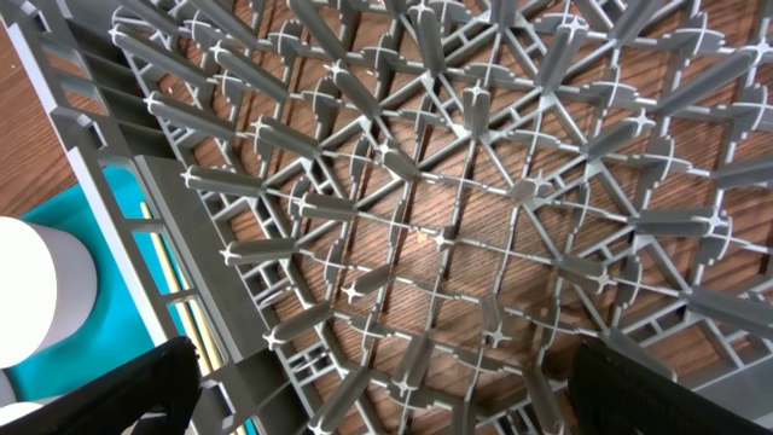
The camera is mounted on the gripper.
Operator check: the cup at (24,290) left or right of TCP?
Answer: left
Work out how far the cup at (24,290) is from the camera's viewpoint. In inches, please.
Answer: 11.8 in
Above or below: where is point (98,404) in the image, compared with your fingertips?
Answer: below
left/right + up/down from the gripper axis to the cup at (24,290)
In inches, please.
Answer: left: 11.0 in, then down: 4.2 in
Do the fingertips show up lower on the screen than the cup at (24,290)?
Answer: yes
